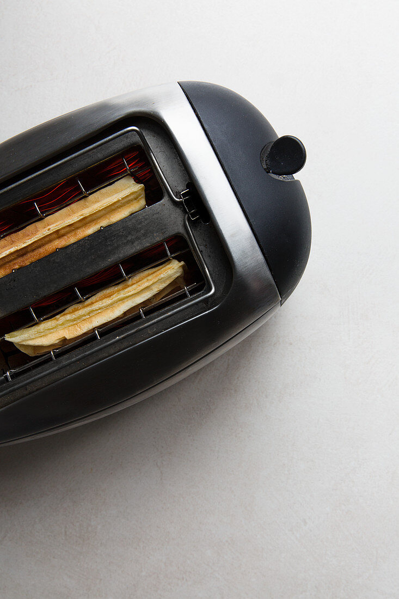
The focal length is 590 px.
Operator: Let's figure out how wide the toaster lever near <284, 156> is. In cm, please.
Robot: 2.4 cm
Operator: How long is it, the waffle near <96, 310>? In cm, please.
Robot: 10.3 cm
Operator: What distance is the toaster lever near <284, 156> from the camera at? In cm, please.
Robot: 32.0 cm
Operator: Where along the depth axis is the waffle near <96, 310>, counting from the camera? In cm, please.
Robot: 32.9 cm
